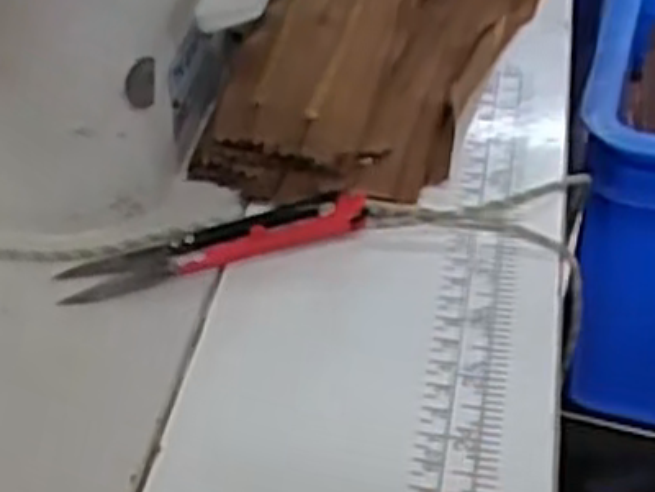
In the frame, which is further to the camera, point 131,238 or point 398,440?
point 131,238

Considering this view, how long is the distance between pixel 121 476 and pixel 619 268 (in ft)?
1.213

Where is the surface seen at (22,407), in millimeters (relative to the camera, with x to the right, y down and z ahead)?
(-92, 49, 344)

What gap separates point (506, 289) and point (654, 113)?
1.676ft

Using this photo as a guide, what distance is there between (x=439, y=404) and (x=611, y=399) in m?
0.360

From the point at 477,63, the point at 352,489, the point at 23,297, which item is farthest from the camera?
the point at 477,63

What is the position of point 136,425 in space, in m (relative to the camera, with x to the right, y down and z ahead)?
(-0.056, 0.053, 0.341)

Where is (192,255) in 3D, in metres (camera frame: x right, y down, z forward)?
(-0.046, 0.003, 0.392)

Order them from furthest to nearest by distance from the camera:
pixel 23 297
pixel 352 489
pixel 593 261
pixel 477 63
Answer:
1. pixel 593 261
2. pixel 477 63
3. pixel 23 297
4. pixel 352 489

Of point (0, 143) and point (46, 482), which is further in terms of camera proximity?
point (0, 143)

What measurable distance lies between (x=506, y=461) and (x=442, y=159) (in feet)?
0.458

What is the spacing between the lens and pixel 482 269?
397mm

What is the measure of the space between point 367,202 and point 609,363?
1.008 ft

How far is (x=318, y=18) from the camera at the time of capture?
1.618 feet

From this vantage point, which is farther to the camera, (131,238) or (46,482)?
(131,238)

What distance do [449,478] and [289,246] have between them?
0.337 ft

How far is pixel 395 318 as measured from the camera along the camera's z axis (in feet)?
1.236

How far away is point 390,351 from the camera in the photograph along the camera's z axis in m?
0.364

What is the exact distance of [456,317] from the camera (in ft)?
1.239

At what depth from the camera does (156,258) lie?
395 millimetres

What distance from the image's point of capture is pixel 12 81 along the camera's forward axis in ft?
1.212

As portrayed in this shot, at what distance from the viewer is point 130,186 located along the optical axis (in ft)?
1.328

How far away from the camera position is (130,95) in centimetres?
38.6
